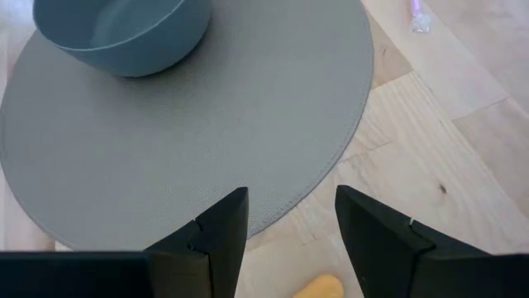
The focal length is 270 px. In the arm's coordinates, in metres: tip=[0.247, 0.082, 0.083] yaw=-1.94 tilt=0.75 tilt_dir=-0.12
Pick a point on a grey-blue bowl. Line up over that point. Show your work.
Grey-blue bowl: pixel (142, 48)
Where the gripper would land: (308, 220)
Gap right in the picture ≈ -0.124 m
Gap up in the picture ≈ 0.133 m
Picture right, in the arm's axes = (cos(yaw), sin(yaw)) = (cos(-1.94), sin(-1.94)) = (-0.361, -0.933)
Picture up, in the arm's axes = (-sin(yaw), cos(yaw)) = (0.933, -0.361)
Move = gap right × picture right + gap up × picture up = -0.124 × (-0.361, -0.933) + 0.133 × (0.933, -0.361) = (0.169, 0.068) m
Goal = tip + move = (0.247, 0.082) + (0.169, 0.068) = (0.416, 0.150) m
Distance to move = √(0.169² + 0.068²) = 0.182 m
Lined up before the move (within 0.02 m)? 0.182 ≥ 0.02, so no
